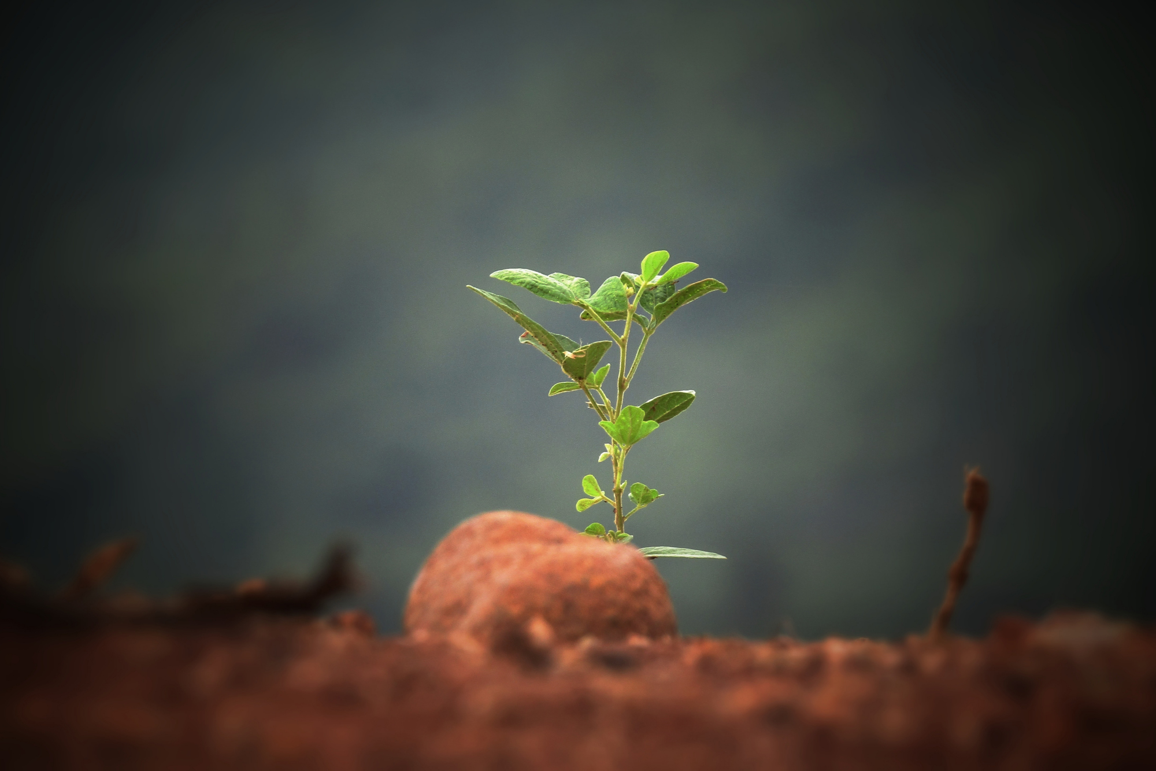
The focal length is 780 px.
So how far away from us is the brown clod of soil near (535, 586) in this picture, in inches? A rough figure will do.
11 in
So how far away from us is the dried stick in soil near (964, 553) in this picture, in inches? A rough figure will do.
11 in
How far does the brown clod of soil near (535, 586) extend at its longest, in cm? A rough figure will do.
10 cm
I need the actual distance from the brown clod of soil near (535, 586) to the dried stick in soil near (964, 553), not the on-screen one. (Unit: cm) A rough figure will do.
15 cm
